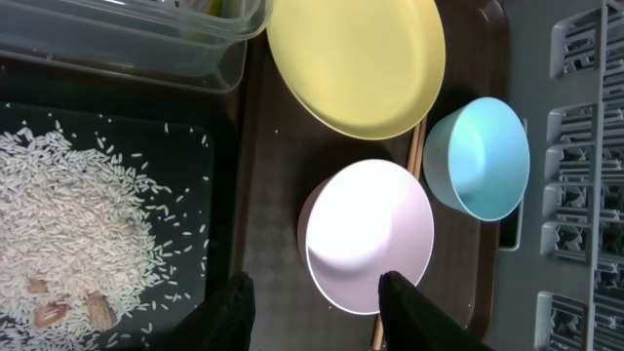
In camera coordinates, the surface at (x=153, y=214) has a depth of 9 inches.
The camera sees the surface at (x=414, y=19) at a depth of 12 inches.
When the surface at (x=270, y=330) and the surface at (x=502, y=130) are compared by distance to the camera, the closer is the surface at (x=270, y=330).
